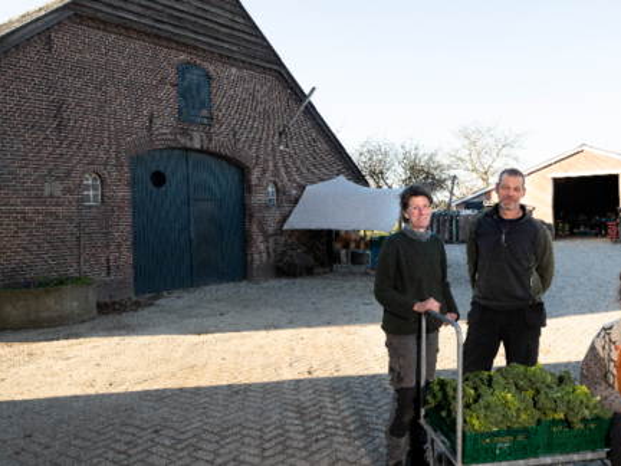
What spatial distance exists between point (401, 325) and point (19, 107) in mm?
9345

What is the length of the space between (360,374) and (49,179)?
24.5ft

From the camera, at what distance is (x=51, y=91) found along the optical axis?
35.3 feet

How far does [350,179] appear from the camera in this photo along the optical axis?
1784cm

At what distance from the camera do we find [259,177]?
583 inches

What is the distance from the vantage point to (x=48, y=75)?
35.3 ft

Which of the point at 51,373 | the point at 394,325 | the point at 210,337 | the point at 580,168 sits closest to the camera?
the point at 394,325

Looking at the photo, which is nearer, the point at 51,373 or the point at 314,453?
the point at 314,453

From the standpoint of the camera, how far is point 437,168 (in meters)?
34.5

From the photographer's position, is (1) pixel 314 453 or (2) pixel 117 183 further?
(2) pixel 117 183

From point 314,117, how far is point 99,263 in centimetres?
755

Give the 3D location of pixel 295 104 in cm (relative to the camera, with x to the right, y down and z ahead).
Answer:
(-40, -363, 1587)

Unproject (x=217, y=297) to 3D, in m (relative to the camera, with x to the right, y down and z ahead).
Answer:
(-1.97, 1.38, 12.27)

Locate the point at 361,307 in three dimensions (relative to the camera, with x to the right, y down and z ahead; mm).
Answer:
(976, 1404, 10502)

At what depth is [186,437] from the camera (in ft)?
14.8

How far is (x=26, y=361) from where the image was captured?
735 cm

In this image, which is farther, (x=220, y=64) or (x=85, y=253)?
(x=220, y=64)

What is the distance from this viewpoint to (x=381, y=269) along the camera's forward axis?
3.41 meters

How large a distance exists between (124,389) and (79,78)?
7.39 meters

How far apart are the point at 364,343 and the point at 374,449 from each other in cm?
348

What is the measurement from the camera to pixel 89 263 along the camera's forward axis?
11.3 meters

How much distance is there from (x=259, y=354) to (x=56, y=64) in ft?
23.6

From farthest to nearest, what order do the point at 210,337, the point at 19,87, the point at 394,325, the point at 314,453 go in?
1. the point at 19,87
2. the point at 210,337
3. the point at 314,453
4. the point at 394,325
